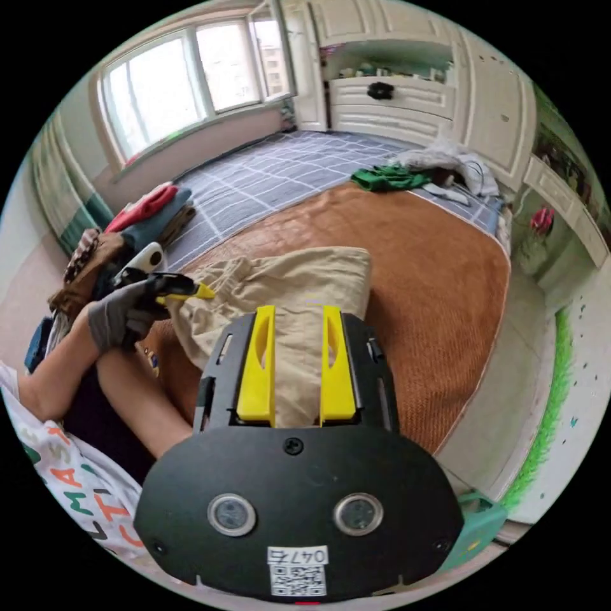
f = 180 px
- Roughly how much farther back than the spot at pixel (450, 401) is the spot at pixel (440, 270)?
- Approx. 12.2 centimetres
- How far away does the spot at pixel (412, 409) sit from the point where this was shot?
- Approx. 20.6 centimetres
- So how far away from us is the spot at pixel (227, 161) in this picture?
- Approx. 104.8 centimetres
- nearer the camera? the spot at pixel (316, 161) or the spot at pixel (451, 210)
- The spot at pixel (451, 210)
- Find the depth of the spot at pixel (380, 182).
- Approx. 48.4 centimetres
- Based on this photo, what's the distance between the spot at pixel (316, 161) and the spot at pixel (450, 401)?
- Approx. 107.4 centimetres
